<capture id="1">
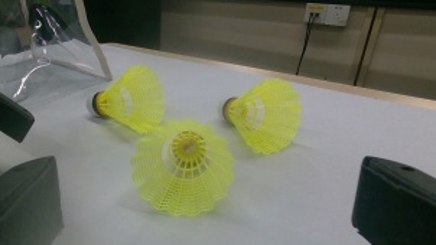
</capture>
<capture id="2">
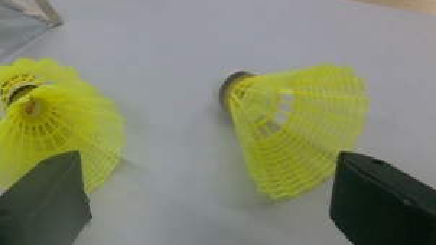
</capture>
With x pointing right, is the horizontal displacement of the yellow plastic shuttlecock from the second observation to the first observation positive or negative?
negative
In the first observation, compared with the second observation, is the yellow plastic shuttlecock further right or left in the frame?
left
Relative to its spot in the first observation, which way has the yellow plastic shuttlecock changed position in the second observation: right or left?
right
